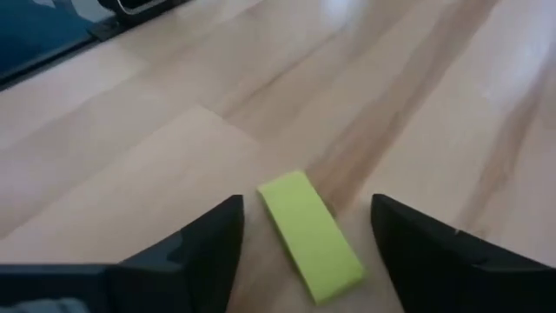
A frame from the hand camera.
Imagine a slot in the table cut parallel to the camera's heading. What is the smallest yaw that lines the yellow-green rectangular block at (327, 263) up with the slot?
approx. 24°

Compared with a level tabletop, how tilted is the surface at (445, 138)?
approx. 0°

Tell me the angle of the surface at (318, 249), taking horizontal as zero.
approx. 1°

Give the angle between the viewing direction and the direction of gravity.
approx. 34°

